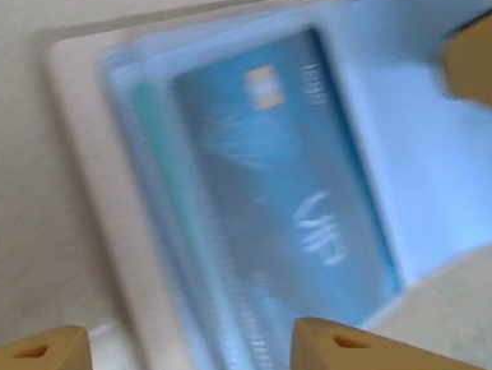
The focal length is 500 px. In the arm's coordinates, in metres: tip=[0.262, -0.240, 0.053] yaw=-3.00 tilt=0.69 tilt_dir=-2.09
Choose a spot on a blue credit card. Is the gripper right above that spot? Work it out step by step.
Blue credit card: at (289, 204)
Going straight down, the gripper lands at: (121, 305)
Offset right in the image ≈ 0.044 m
Offset up in the image ≈ 0.026 m
Image right, in the arm's axes = (cos(yaw), sin(yaw)) = (cos(-3.00), sin(-3.00)) = (-0.990, -0.141)
Image up, in the arm's axes = (-sin(yaw), cos(yaw)) = (0.141, -0.990)
Move = offset right × image right + offset up × image up = 0.044 × (-0.990, -0.141) + 0.026 × (0.141, -0.990) = (-0.040, -0.032) m
Target = tip + move = (0.262, -0.240) + (-0.040, -0.032) = (0.222, -0.272) m
Length of the move = √((-0.040)² + (-0.032)²) = 0.051 m
Lined up (within 0.02 m)? 0.051 ≥ 0.02, so no
